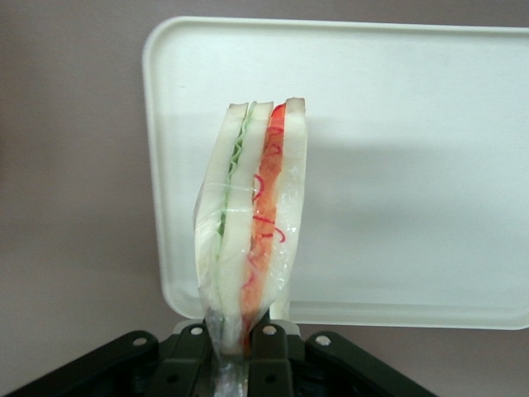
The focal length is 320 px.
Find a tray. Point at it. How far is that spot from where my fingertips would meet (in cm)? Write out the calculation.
Where the fingertips would meet: at (242, 305), depth ≈ 16.3 cm
Tray: at (414, 237), depth ≈ 29.7 cm
Forward = object depth − fingertip depth = 29.7 − 16.3 = 13.4 cm
Right of the fingertips ≈ 14.9 cm
Down from the fingertips ≈ -2.0 cm
Straight-line distance = √(forward² + right² + down²) = √(13.4² + 14.9² + (-2.0)²) = 20.1 cm
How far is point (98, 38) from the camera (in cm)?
24.6
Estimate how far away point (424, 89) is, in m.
0.25
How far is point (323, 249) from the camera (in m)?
0.30
